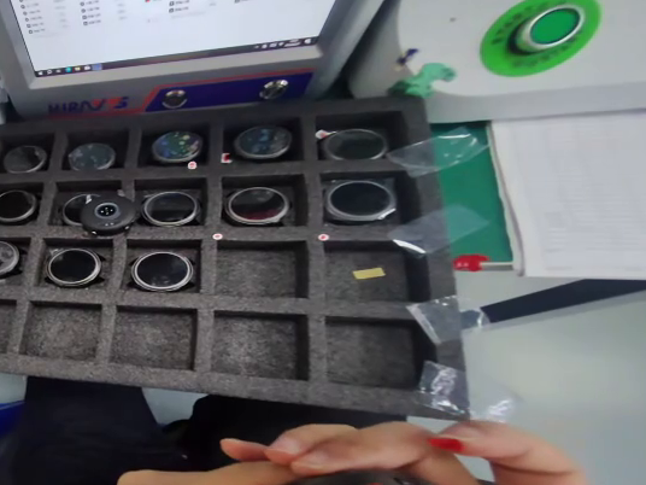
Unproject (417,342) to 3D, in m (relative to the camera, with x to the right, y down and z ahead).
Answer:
(0.059, 0.088, 0.330)

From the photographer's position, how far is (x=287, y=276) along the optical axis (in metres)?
0.33

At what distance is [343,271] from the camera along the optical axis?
13.61 inches

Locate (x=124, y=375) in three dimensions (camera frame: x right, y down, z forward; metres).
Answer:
(-0.105, 0.111, 0.233)

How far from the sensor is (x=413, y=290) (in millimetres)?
348

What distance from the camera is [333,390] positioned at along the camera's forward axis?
0.903 ft

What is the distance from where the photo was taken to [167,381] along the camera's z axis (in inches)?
9.51

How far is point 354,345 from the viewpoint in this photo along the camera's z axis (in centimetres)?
31.5

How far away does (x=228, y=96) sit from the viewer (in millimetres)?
402

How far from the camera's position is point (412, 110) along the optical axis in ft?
1.38

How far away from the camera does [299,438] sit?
5.59 inches
